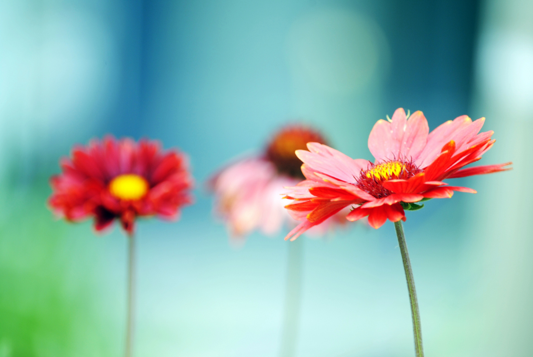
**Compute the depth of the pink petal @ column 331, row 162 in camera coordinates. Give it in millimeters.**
182 mm

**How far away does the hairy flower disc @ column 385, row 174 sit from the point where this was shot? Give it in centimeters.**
18.8 cm

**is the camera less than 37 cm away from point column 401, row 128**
yes

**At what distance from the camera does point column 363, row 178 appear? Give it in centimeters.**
19.4 cm

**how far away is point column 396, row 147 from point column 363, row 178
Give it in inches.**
0.6 in

